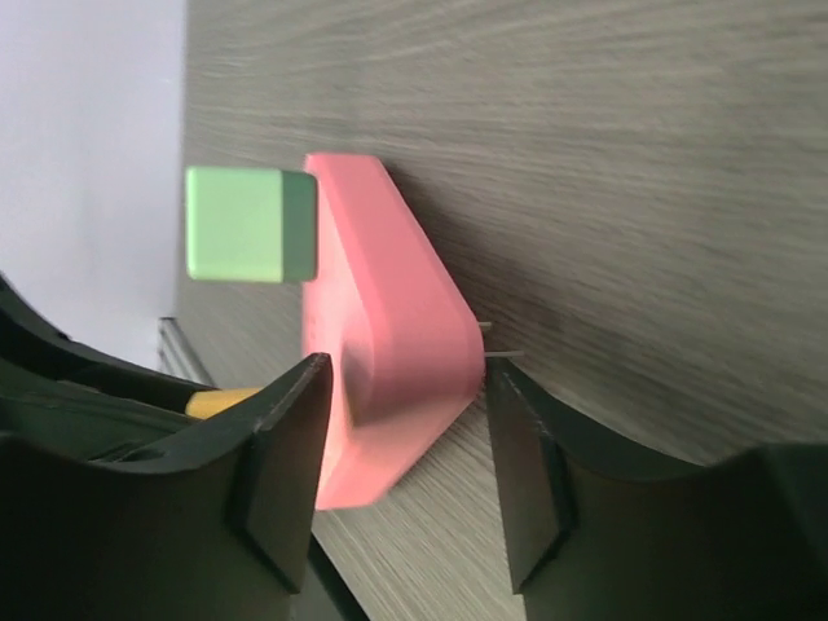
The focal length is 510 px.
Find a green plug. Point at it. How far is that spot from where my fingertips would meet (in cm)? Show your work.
Where the fingertips would meet: pixel (406, 371), depth ~ 14.9 cm
Green plug: pixel (251, 216), depth ~ 18.0 cm
Ahead = object depth - fingertip depth = 18.0 - 14.9 = 3.1 cm
Right of the fingertips ~ -5.6 cm
Down from the fingertips ~ -5.1 cm
Straight-line distance = sqrt(ahead**2 + right**2 + down**2) = sqrt(3.1**2 + (-5.6)**2 + (-5.1)**2) = 8.2 cm
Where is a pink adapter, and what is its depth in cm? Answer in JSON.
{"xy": [383, 307], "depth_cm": 13.4}
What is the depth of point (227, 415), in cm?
9.6
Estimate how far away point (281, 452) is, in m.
0.094
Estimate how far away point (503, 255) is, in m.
0.169
